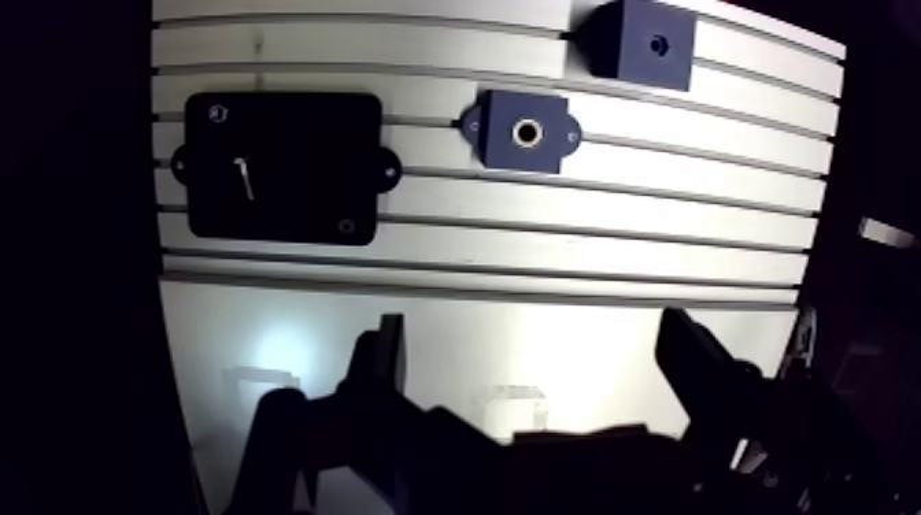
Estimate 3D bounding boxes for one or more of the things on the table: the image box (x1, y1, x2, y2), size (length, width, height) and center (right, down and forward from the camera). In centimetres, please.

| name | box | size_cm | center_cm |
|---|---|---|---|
| dark blue box | [460, 90, 582, 174] | [11.7, 7.4, 2.6] | [6.1, -12.2, 49.6] |
| black rectangular plate | [184, 92, 381, 245] | [19.8, 14.7, 1.6] | [-17.8, -8.8, 49.2] |

